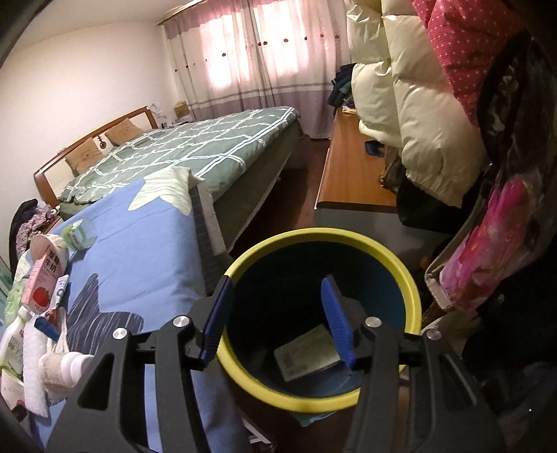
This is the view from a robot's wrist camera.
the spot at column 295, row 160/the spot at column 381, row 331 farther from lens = spot at column 295, row 160
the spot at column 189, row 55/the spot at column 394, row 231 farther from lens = spot at column 189, row 55
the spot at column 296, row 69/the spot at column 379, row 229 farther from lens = spot at column 296, row 69
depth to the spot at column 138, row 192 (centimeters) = 35.9
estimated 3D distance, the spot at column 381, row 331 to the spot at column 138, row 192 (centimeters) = 44.3
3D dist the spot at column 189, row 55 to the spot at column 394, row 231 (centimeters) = 358.1
